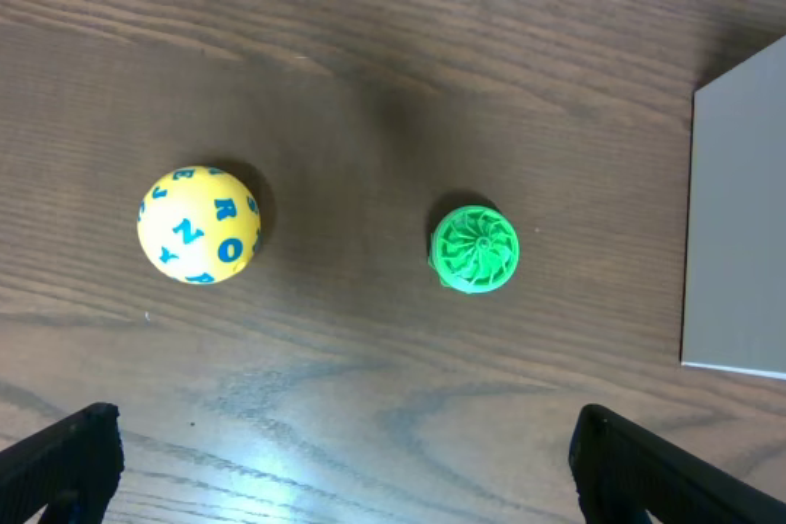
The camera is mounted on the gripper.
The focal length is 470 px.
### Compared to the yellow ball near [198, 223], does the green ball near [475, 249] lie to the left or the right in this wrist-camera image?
Right

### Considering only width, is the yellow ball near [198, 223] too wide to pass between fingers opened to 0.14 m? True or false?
False

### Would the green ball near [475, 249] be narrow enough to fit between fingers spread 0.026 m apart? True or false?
False

